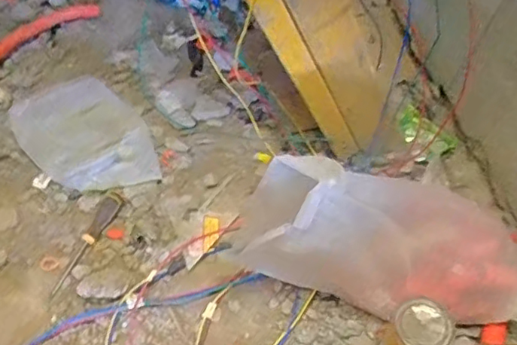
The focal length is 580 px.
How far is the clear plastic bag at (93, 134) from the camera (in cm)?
108.1
